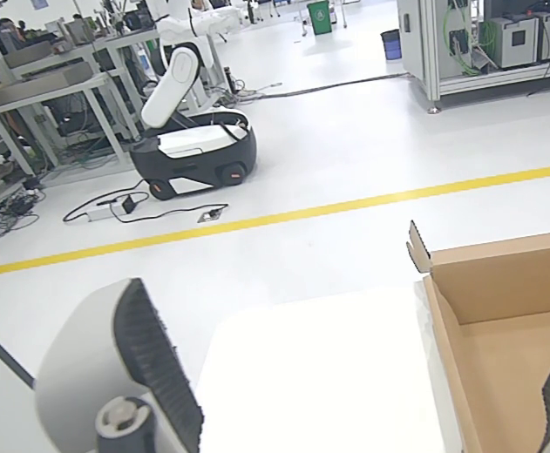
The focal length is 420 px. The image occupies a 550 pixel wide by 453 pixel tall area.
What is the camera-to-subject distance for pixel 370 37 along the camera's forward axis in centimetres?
503.4

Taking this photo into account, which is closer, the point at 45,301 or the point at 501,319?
the point at 501,319

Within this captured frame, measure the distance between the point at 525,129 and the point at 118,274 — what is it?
2.320m

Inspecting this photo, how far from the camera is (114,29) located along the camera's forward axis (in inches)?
129.48

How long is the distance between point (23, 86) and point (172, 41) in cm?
170.8

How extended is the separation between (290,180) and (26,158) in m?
2.445

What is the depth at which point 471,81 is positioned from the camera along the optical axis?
275.7cm

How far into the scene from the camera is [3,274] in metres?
2.476

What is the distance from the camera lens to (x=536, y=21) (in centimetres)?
256.9

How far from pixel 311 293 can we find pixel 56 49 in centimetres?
328.0

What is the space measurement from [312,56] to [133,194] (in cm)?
295.9

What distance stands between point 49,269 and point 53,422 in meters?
2.543

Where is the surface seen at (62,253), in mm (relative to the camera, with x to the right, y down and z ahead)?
(-1146, 158, 2486)

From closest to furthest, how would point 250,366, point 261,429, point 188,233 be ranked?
1. point 261,429
2. point 250,366
3. point 188,233

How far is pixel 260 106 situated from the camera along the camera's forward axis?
389.8 cm

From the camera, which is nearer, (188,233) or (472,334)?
(472,334)

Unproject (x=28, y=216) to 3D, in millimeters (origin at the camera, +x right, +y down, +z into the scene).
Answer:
(-1655, -54, 3161)

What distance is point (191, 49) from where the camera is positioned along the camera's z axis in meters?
2.439

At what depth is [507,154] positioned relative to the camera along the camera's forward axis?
2.101m

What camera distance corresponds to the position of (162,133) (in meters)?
2.736

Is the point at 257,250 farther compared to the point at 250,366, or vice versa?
the point at 257,250

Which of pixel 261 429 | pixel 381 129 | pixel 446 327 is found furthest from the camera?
pixel 381 129

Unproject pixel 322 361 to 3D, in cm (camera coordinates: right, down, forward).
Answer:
(4.5, 13.2, 39.9)
